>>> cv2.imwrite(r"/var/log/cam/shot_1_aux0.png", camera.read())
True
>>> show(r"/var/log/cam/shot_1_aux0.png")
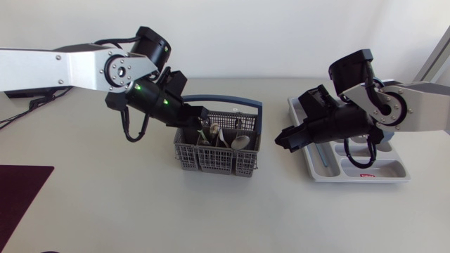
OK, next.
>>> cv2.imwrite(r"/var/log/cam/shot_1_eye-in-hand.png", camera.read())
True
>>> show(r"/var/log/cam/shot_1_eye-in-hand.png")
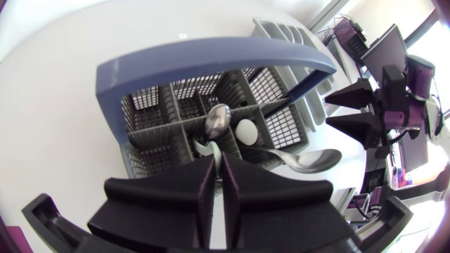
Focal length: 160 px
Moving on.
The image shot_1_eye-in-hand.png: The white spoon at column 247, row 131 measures 27 mm across.
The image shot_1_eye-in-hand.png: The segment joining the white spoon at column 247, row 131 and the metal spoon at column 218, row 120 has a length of 33 mm.
